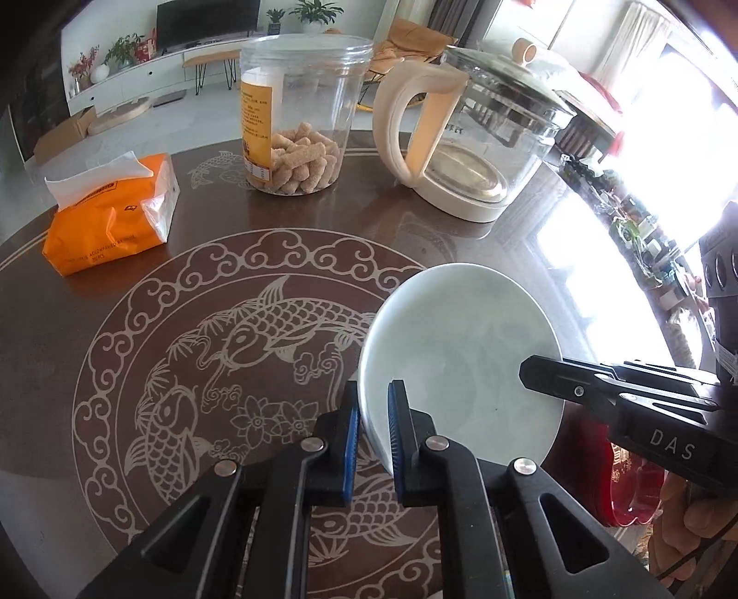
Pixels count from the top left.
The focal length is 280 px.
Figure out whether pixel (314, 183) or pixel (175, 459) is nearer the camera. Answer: pixel (175, 459)
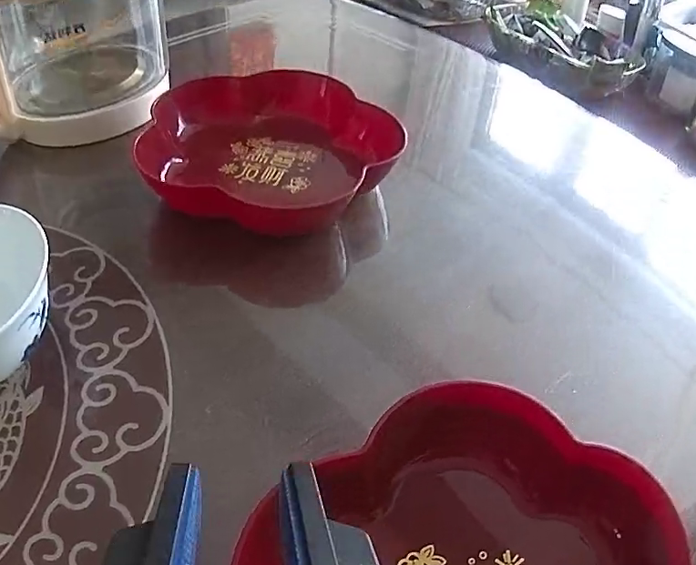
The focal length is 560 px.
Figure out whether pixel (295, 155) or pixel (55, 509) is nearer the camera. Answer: pixel (55, 509)
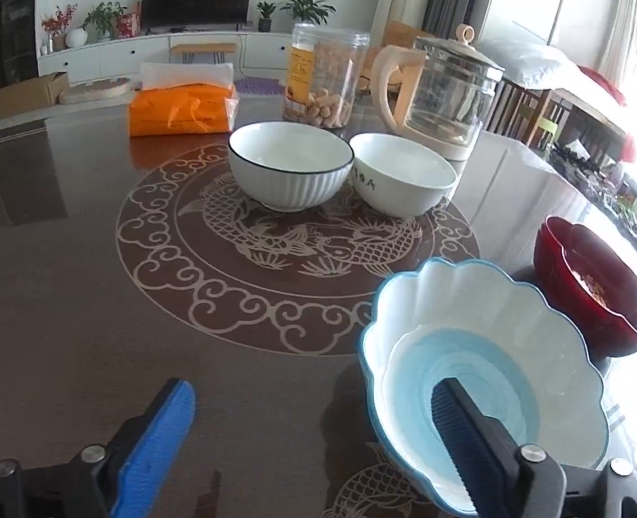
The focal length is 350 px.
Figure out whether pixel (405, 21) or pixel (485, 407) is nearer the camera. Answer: pixel (485, 407)
